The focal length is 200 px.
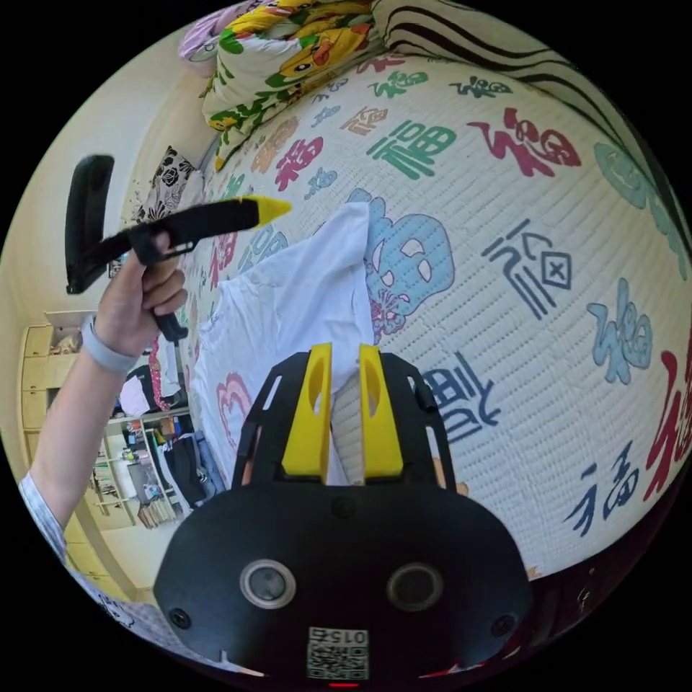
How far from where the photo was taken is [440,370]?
15.3 cm

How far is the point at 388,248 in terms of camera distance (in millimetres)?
173

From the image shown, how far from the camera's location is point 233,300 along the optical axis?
36.2 cm

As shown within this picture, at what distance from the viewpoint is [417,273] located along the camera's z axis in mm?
160

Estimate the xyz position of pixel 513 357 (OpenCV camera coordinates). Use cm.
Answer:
(12.3, 0.3, 12.1)

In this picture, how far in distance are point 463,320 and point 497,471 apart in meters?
0.129

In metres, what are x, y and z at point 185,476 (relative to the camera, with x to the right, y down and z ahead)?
(-0.573, 0.435, 0.505)

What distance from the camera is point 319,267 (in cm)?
21.9

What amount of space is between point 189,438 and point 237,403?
1.540ft

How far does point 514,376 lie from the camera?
0.397ft

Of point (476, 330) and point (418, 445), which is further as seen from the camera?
point (476, 330)

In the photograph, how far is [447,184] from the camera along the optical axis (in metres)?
0.135

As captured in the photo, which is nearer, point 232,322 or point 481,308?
point 481,308

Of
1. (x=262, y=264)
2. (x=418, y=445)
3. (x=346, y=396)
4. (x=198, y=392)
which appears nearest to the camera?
(x=418, y=445)

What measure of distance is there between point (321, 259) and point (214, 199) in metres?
0.724

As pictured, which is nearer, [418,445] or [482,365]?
[418,445]

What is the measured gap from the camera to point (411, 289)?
16.3cm

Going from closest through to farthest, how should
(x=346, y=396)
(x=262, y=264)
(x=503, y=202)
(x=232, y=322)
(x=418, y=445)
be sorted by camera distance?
1. (x=418, y=445)
2. (x=503, y=202)
3. (x=346, y=396)
4. (x=262, y=264)
5. (x=232, y=322)

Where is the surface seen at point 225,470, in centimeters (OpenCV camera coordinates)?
(-40.5, 39.0, 54.3)

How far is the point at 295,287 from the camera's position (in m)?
0.244

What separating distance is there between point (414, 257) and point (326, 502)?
179 millimetres

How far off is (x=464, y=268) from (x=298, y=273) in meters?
0.188

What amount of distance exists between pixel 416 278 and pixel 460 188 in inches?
3.87
